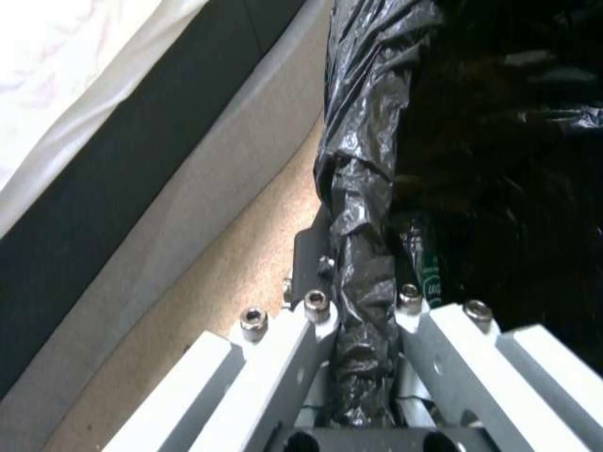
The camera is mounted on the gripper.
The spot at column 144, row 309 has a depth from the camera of 59.6 cm.
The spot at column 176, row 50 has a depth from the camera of 45.6 cm.
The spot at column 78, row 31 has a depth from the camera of 32.4 cm.
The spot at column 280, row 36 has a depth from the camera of 61.3 cm.
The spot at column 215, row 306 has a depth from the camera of 56.4 cm.
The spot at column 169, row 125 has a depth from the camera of 48.5 cm.
